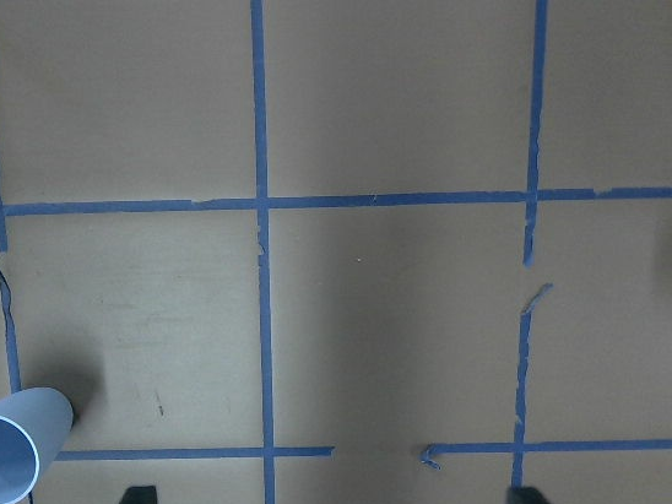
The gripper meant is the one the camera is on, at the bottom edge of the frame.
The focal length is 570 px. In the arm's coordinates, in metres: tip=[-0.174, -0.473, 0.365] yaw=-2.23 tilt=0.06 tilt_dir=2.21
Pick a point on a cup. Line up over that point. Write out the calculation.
Cup: at (0, 448)
Going straight down, the gripper lands at: (303, 292)
Offset right in the image ≈ -0.274 m
Offset up in the image ≈ -0.134 m
Image right, in the arm's axes = (cos(yaw), sin(yaw)) = (cos(-2.23), sin(-2.23)) = (-0.612, -0.790)
Image up, in the arm's axes = (-sin(yaw), cos(yaw)) = (0.790, -0.612)
Move = offset right * image right + offset up * image up = -0.274 * (-0.612, -0.790) + (-0.134) * (0.790, -0.612) = (0.062, 0.298) m
New position = tip + move = (-0.174, -0.473) + (0.062, 0.298) = (-0.112, -0.175) m
Distance to move = sqrt(0.062^2 + 0.298^2) = 0.304 m
Already lined up (within 0.02 m)? 0.304 >= 0.02, so no
